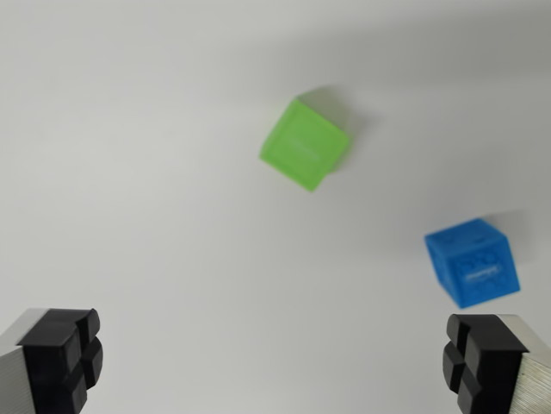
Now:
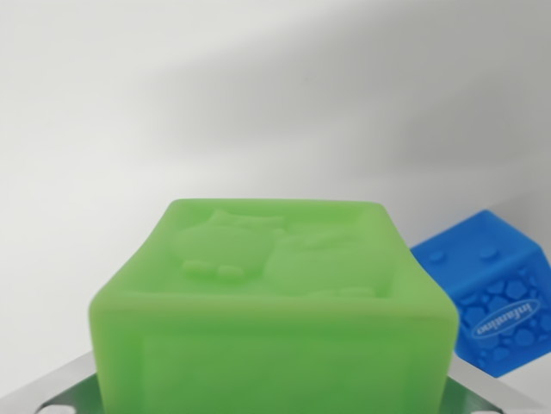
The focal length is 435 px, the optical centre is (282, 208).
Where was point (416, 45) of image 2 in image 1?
[459, 120]
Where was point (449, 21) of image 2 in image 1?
[479, 111]
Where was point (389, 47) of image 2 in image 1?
[445, 118]
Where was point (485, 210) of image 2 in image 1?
[479, 217]
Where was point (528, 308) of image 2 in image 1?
[494, 268]
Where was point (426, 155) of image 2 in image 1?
[453, 180]
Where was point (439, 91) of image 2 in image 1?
[467, 147]
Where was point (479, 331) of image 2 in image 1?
[467, 277]
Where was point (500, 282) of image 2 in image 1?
[483, 251]
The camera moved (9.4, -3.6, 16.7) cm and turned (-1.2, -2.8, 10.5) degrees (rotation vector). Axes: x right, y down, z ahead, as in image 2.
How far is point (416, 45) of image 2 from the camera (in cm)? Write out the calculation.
In image 1: (459, 120)
Lens distortion: small
With the camera's turn undone = (459, 120) rotated by (1.2, 2.8, -10.5) degrees = (465, 75)
Disparity in x = 465 − 416 = 49 px
Pixels from centre = 465 − 282 = 183 px
Depth = (focal length × move right − pixels from centre × move ahead) / disparity = (435 × 9.4 − 183 × 16.7) / 49 = (4089 − 3056.1) / 49 = 1032.9 / 49 = 21.1 cm
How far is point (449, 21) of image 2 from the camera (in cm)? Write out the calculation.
In image 1: (479, 111)
Lens distortion: small
With the camera's turn undone = (479, 111) rotated by (1.2, 2.8, -10.5) degrees = (484, 62)
Disparity in y = 62 − 21 = 41 px
Pixels from centre = 62 − 208 = -146 px
Depth = (focal length × move down − pixels from centre × move ahead) / disparity = (435 × (-3.6) − (-146) × 16.7) / 41 = (-1566 − (-2438.2)) / 41 = 872.2 / 41 = 21.3 cm
